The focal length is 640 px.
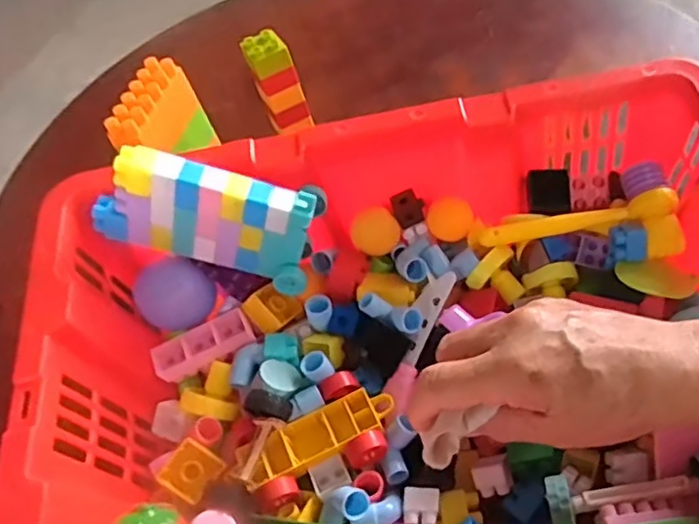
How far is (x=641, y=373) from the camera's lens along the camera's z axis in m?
0.250

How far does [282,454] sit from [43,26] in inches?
68.40

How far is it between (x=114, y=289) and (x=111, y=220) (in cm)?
5.6

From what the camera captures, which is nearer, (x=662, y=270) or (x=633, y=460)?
(x=633, y=460)

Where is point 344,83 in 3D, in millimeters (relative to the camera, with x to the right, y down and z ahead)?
(1, -194, 739)

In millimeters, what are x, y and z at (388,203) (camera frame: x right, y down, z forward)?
(33, -44, 504)

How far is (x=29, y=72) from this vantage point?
177.4 centimetres

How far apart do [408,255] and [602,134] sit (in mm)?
175

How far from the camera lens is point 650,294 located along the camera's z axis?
16.20 inches

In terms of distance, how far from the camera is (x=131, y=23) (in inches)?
72.59

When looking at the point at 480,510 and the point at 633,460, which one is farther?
the point at 480,510

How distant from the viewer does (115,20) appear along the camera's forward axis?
1861mm

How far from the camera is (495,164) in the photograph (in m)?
0.474

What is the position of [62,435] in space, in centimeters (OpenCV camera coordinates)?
(-16.2, 10.3, 40.0)

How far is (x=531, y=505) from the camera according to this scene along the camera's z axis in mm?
417

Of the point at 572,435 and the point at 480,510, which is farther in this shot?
the point at 480,510

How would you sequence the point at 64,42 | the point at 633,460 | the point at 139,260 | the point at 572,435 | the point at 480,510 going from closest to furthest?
the point at 572,435
the point at 633,460
the point at 480,510
the point at 139,260
the point at 64,42

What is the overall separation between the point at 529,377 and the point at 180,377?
1.003 ft

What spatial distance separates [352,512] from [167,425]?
162mm

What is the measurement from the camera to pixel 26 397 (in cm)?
40.1

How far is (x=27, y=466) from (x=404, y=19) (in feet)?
2.057

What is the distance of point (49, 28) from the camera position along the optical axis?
185.5cm

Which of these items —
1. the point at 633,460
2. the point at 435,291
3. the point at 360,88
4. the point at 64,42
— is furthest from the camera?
the point at 64,42
